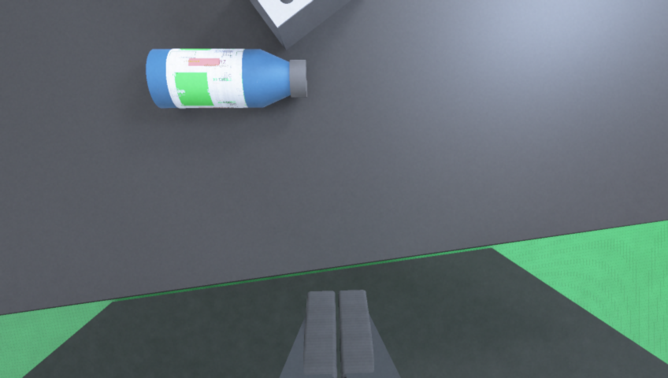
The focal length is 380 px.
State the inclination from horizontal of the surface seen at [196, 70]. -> ~9 degrees.
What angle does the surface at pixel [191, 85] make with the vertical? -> ~71 degrees.
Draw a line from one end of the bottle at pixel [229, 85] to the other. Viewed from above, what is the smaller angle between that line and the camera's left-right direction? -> ~1 degree.
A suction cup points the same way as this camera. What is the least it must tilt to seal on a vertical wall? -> ~81 degrees.
